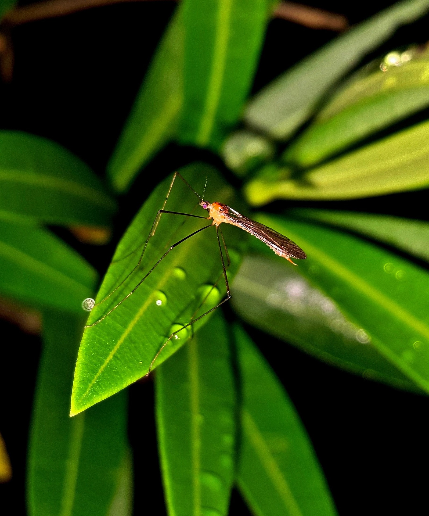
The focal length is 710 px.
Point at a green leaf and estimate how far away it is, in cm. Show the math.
Location: (158, 292)
Opposite edges: (78, 412), (220, 176)
Span in the image = sqrt((220 - 78)^2 + (412 - 176)^2) = 275 px
True span: about 3.8 cm
Depth = focal length * true span / span in the image = 710 * 3.8 / 275 = 9.8 cm
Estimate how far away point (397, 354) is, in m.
0.107
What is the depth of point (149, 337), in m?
0.095
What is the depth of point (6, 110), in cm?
14.4
